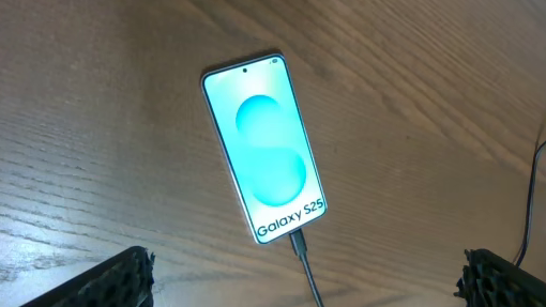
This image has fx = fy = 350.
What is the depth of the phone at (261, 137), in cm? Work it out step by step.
Real span ≈ 14.4 cm
Opposite edges: (240, 63), (289, 232)
Span in the image = √((289 − 240)² + (232 − 63)²) = 176 px
Distance from the camera = focal length × real span / span in the image = 350 × 14.4 / 176 = 28.6 cm
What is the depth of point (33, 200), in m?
0.216
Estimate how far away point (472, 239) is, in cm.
43.1
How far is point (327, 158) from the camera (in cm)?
31.7
